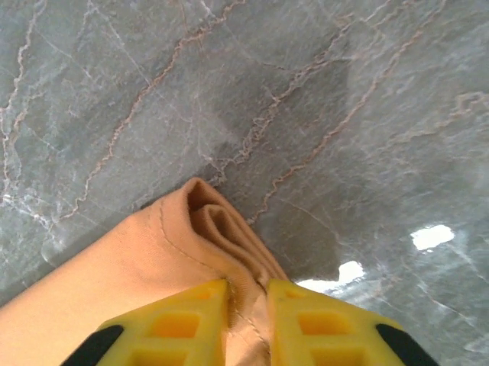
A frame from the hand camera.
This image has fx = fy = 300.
1. What lateral offset do the fingertips have to make up to be aligned with the thicker folded hem near (214, 221)? Round it. Tell me briefly.
Roughly 1 cm to the left for the thicker folded hem near (214, 221).
2. Please report the up or down distance, in the wrist camera image, between the gripper's pointing line and the thicker folded hem near (214, 221). Round it. Tell me briefly.
It's 2 cm up.
